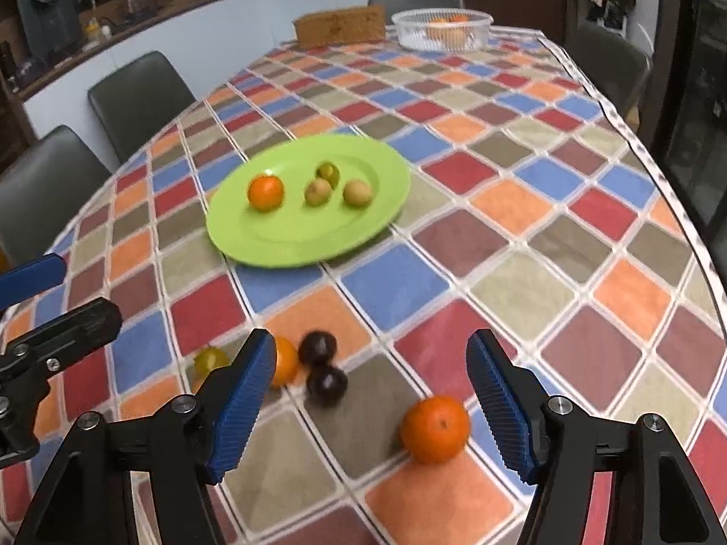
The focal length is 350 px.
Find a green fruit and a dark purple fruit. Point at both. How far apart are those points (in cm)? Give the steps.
Green fruit: pixel (329, 172), depth: about 36.5 cm
Dark purple fruit: pixel (319, 346), depth: about 22.7 cm
Offset across the image: about 14.0 cm
Depth offset = 36.5 - 22.7 = 13.8 cm
Straight-line distance = sqrt(offset across the image^2 + depth offset^2) = sqrt(14.0^2 + 13.8^2) = 19.7 cm
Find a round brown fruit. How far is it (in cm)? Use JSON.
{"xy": [358, 193], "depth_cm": 33.9}
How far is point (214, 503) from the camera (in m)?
0.165
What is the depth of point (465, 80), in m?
0.595
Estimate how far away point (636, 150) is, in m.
0.385
